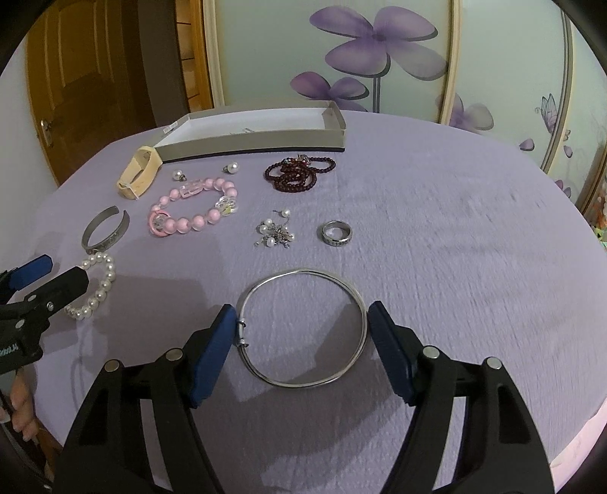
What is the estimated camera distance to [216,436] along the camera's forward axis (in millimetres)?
78

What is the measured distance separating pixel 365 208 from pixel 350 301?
3.50 inches

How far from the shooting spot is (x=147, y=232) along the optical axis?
175mm

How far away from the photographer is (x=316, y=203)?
19.4 centimetres

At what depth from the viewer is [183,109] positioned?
2.010m

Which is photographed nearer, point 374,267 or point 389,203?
point 374,267

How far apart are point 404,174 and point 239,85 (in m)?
0.715

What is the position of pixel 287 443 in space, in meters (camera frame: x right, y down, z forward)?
(-0.007, 0.088, 0.078)

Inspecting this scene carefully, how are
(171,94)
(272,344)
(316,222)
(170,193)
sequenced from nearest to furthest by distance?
(272,344)
(316,222)
(170,193)
(171,94)

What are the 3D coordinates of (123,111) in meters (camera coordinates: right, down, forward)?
(-1.243, -0.939, 1.050)

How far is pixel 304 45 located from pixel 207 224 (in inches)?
28.56

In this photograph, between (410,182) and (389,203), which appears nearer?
(389,203)

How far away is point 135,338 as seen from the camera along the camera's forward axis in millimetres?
110

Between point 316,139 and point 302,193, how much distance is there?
9.4 cm

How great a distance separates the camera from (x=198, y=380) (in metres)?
0.062

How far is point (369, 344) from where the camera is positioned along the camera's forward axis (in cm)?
11.1

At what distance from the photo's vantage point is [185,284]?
13.8cm
